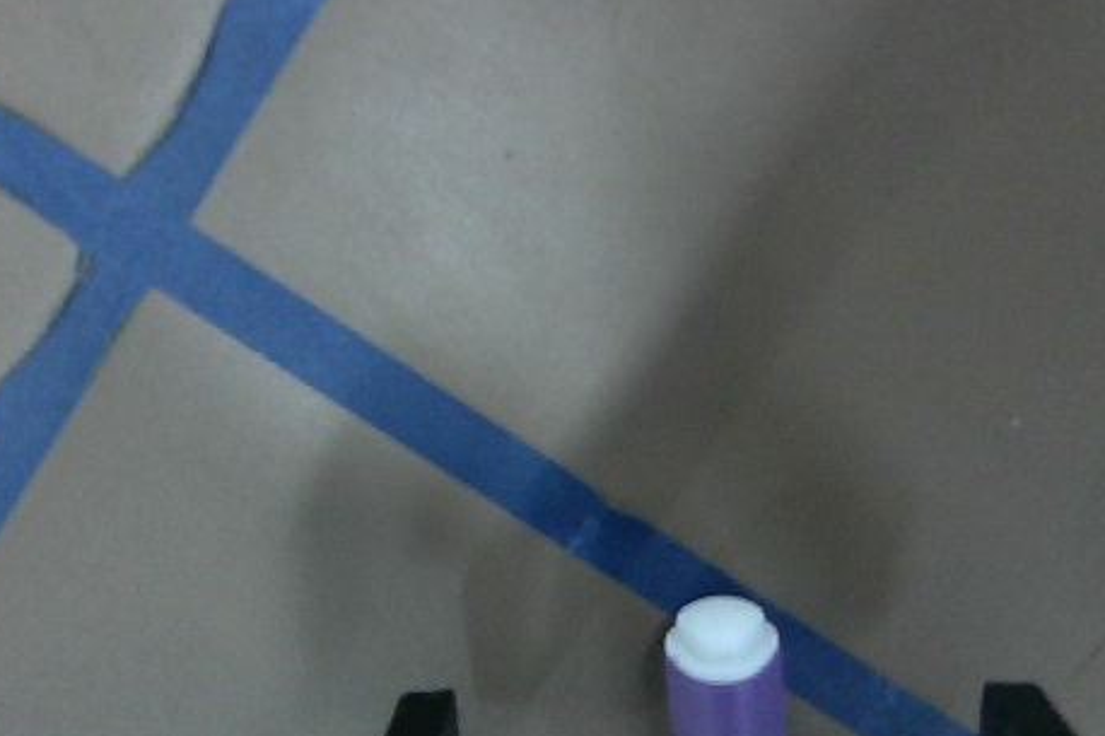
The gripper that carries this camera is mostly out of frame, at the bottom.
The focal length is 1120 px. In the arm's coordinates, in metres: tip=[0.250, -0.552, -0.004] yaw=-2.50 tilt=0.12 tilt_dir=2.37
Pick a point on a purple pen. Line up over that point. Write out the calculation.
Purple pen: at (722, 643)
Where the gripper would land: (715, 733)
Gap right in the image ≈ 0.000 m
Gap up in the image ≈ 0.019 m
Image right, in the arm's axes = (cos(yaw), sin(yaw)) = (cos(-2.50), sin(-2.50)) = (-0.801, -0.598)
Image up, in the arm's axes = (-sin(yaw), cos(yaw)) = (0.598, -0.801)
Move = gap right × image right + gap up × image up = 0.000 × (-0.801, -0.598) + 0.019 × (0.598, -0.801) = (0.011, -0.015) m
Goal = tip + move = (0.250, -0.552) + (0.011, -0.015) = (0.261, -0.567) m
Distance to move = √(0.011² + (-0.015)²) = 0.019 m
Lined up already (within 0.02 m)? 0.019 < 0.02, so yes
